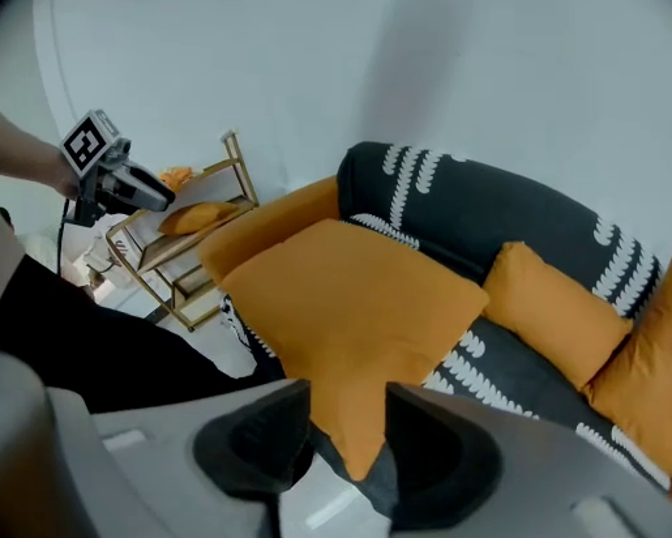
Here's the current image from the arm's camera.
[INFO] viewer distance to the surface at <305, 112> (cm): 78.3
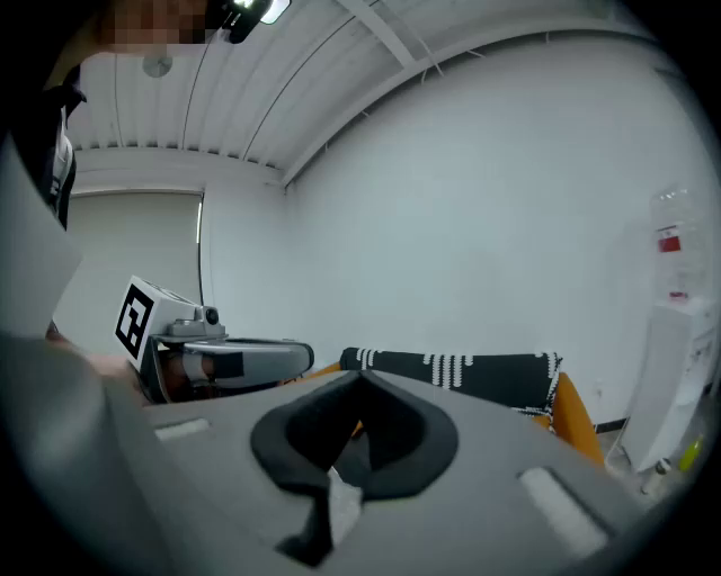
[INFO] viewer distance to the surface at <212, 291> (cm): 127.8
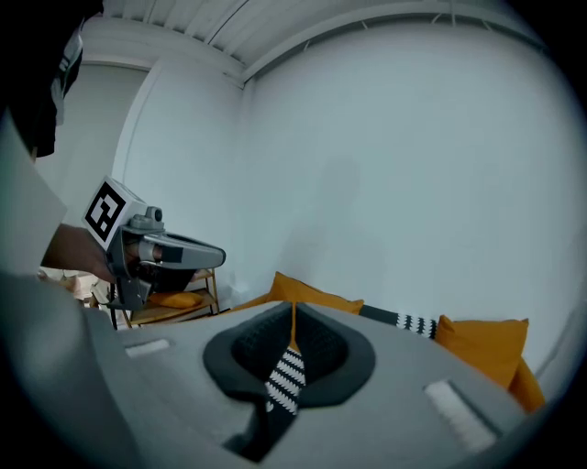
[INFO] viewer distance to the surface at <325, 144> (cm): 73.9
